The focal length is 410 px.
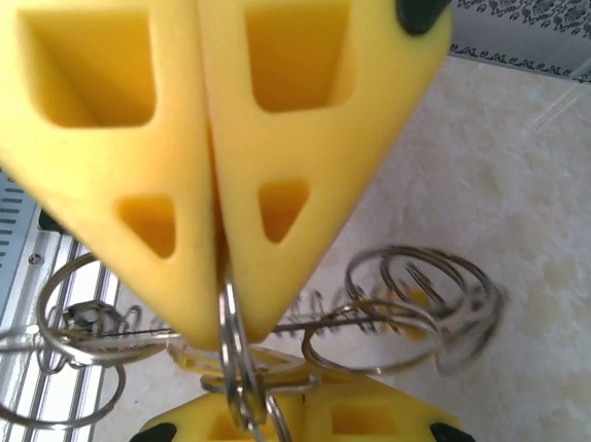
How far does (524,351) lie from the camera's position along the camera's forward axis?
1.459 feet

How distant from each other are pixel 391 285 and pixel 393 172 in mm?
152

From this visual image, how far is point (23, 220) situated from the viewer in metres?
0.386

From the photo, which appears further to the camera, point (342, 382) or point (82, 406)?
point (82, 406)

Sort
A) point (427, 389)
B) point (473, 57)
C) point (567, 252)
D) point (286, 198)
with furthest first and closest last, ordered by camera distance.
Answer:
point (473, 57), point (567, 252), point (427, 389), point (286, 198)

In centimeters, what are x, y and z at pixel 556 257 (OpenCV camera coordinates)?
(33.5, 4.7, 50.8)

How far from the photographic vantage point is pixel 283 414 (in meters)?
0.066

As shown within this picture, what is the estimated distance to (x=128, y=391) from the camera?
0.347 m

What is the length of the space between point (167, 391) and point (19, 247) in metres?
0.191

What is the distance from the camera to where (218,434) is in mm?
67

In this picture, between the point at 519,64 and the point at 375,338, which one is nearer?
the point at 375,338

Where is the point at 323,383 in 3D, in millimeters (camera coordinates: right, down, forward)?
(5, 31, 77)

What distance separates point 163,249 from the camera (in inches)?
1.57

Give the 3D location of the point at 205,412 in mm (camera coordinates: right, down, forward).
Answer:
(-15, 32, 67)

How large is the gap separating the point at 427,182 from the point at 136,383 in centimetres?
39.6

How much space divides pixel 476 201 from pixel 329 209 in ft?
1.738

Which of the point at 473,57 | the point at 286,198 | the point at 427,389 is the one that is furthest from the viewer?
the point at 473,57

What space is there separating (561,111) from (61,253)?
2.358ft

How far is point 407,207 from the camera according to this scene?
19.29 inches

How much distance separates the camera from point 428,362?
1.365ft

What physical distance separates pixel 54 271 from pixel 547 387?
1.705 feet

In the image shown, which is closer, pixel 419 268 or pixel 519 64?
pixel 419 268

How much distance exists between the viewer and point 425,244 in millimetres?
474
